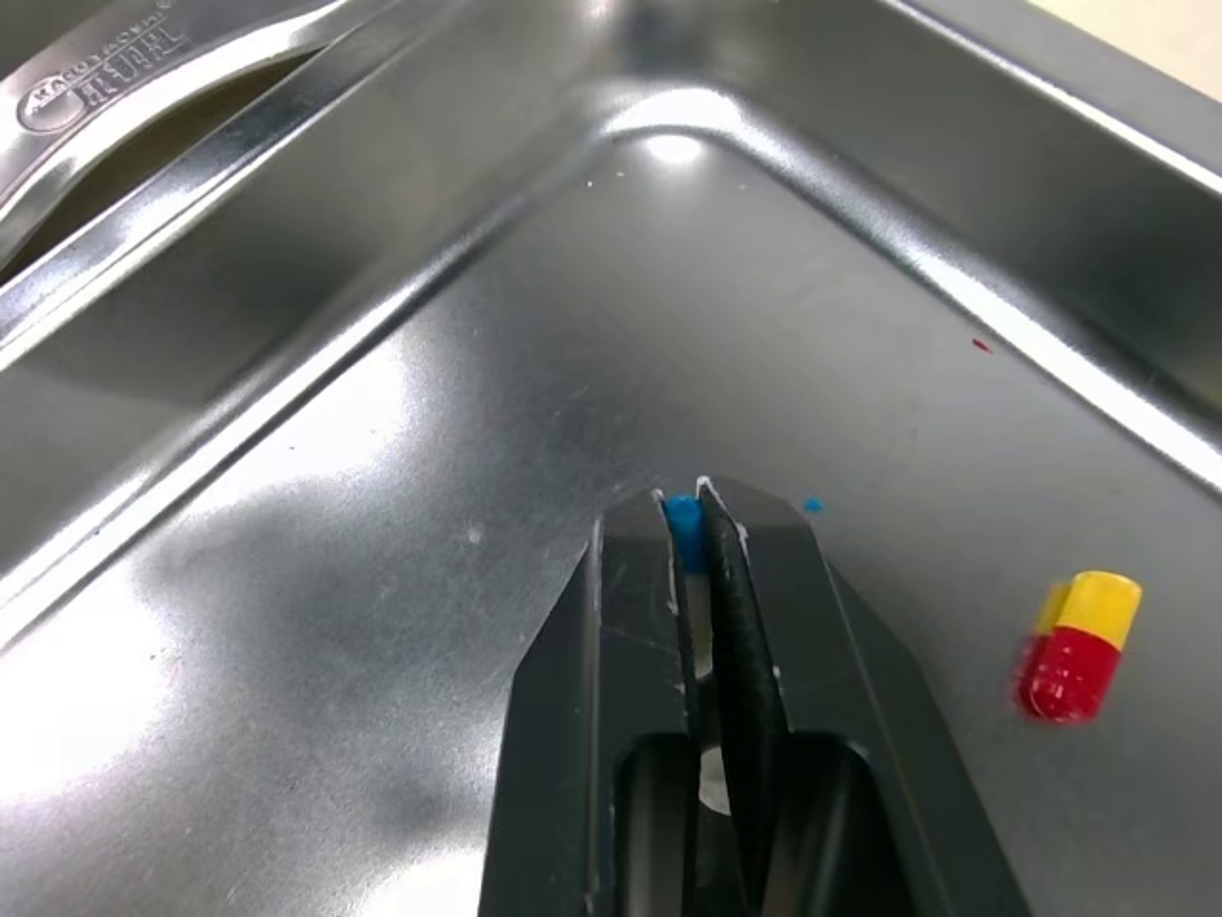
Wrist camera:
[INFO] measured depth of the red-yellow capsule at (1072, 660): 9.3 cm
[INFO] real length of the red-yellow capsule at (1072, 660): 2.1 cm
